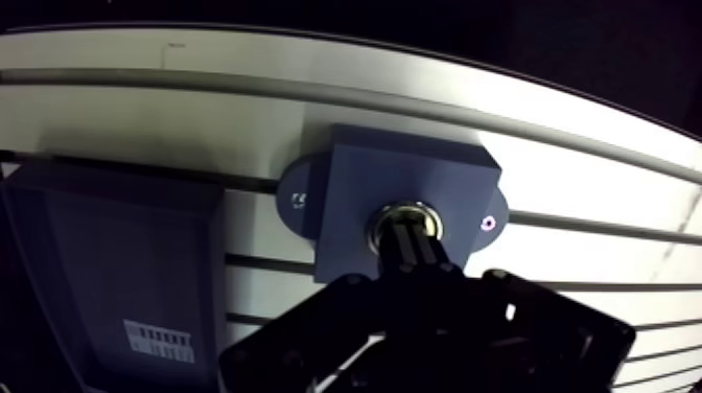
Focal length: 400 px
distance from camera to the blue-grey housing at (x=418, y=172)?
Depth: 16.6 centimeters.
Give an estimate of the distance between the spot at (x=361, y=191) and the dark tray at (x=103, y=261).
Best guess: 16.5 centimeters.
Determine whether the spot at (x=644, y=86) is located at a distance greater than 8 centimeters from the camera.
yes
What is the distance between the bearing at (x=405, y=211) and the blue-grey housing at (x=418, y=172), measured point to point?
Just about 1.8 centimeters.
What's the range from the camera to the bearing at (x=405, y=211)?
Depth: 17.2 centimeters.
